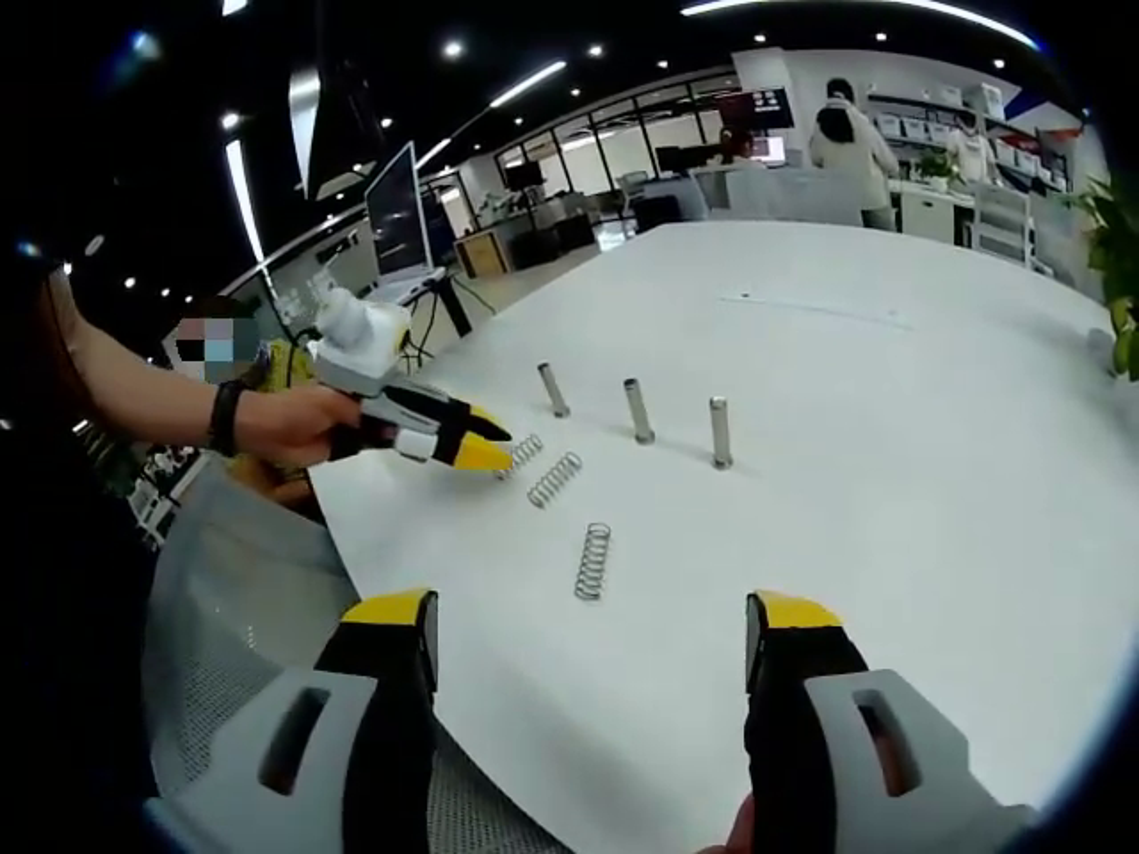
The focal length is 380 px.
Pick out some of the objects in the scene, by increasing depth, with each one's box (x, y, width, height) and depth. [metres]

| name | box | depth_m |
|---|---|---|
| metal spring | [575, 523, 35, 78] | 0.235 |
| metal pin | [710, 397, 23, 73] | 0.267 |
| metal pin | [625, 379, 30, 66] | 0.313 |
| metal spring | [527, 452, 57, 57] | 0.321 |
| metal spring | [495, 434, 48, 46] | 0.358 |
| black monitor | [365, 142, 67, 137] | 0.541 |
| black monitor | [655, 144, 64, 30] | 4.159 |
| black monitor | [505, 162, 40, 30] | 4.163 |

